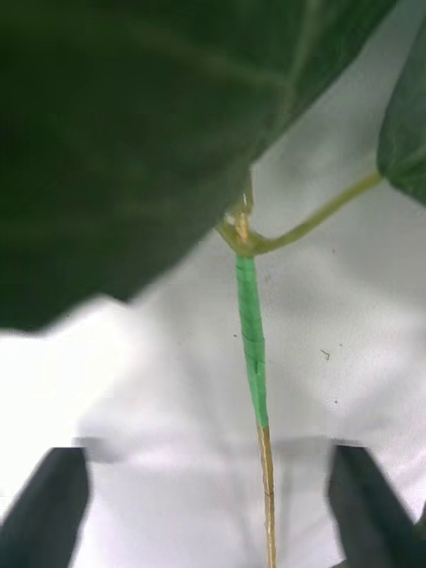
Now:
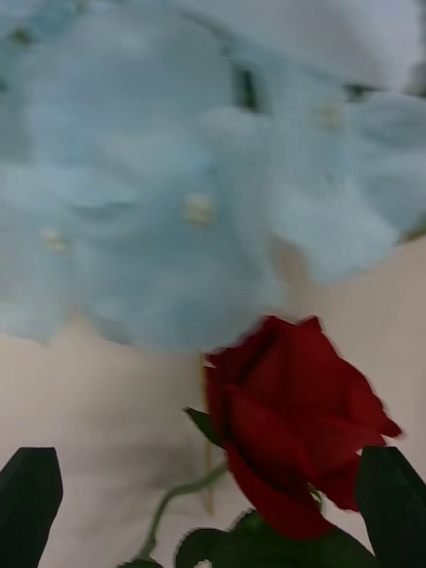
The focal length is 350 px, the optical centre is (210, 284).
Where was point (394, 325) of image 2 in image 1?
out of view
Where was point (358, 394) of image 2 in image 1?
out of view
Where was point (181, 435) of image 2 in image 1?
out of view
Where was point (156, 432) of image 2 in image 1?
out of view
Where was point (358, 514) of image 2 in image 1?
out of view
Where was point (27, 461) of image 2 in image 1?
on the gripper
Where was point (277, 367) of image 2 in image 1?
out of view
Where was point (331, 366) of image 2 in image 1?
out of view
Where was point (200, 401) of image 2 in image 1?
out of view
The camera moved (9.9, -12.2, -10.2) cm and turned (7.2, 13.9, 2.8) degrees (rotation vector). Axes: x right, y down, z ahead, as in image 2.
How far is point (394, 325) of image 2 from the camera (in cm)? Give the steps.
Match in image 1: out of view, so can't triangulate
Depth by eye ≈ 20.2 cm
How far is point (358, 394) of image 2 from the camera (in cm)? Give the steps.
Match in image 1: out of view, so can't triangulate
Depth by eye ≈ 13.3 cm
